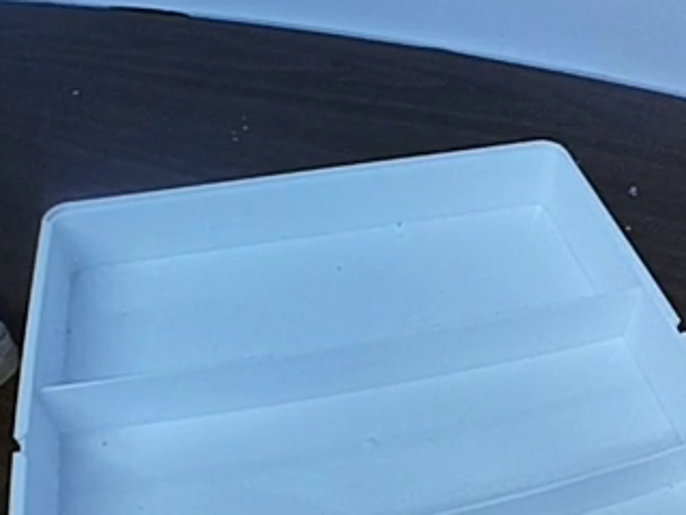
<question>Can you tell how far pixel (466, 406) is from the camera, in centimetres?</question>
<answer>30.0 centimetres</answer>
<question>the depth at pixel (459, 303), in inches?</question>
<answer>13.4 inches</answer>
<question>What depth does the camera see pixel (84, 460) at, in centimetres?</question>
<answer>28.2 centimetres</answer>
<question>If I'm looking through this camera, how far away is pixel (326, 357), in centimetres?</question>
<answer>30.0 centimetres</answer>
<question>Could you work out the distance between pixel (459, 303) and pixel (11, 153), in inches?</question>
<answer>12.1 inches</answer>
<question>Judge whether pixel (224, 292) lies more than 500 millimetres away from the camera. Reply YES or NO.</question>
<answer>NO</answer>
